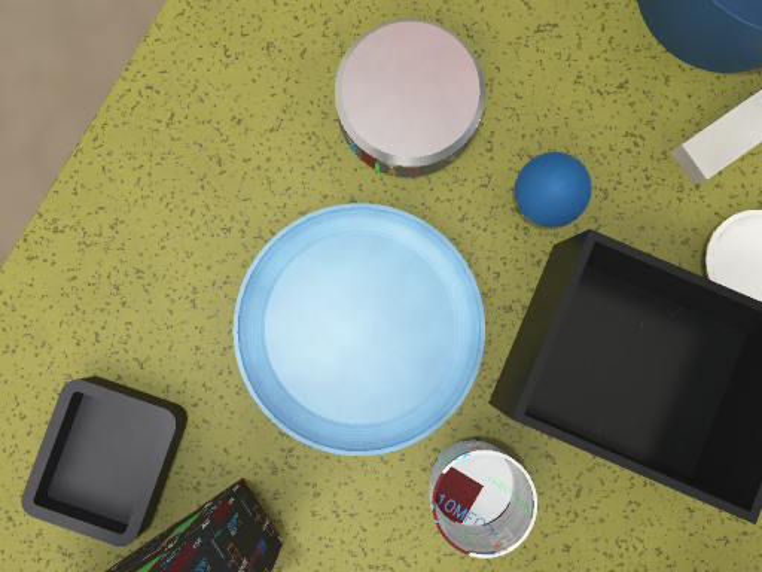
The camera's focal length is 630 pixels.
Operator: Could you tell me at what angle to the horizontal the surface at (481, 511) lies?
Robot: Approximately 0 deg.
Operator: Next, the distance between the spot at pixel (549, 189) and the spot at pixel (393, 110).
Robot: Approximately 9.6 centimetres.
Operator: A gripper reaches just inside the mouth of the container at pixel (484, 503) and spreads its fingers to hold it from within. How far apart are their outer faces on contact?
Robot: Approximately 5.1 centimetres.
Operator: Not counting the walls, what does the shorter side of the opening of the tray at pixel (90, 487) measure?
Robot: Approximately 5.4 centimetres.
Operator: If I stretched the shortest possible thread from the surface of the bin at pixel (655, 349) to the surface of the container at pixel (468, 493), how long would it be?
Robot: Approximately 1.9 centimetres.
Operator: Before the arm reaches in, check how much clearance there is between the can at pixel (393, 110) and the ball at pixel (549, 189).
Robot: Approximately 3.4 centimetres.
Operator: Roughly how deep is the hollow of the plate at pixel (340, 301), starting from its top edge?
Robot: Approximately 0.9 centimetres.
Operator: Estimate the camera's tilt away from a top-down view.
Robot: Approximately 3 deg.
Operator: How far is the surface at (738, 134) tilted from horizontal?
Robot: Approximately 0 deg.
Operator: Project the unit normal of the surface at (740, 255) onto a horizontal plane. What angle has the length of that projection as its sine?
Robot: Approximately 0 deg.
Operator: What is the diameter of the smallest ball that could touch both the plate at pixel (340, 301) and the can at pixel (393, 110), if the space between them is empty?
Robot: Approximately 2.0 centimetres.
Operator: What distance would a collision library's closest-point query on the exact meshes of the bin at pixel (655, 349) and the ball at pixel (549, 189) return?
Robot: Approximately 0.8 centimetres.
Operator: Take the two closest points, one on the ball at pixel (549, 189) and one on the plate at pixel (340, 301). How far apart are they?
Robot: Approximately 4.2 centimetres.
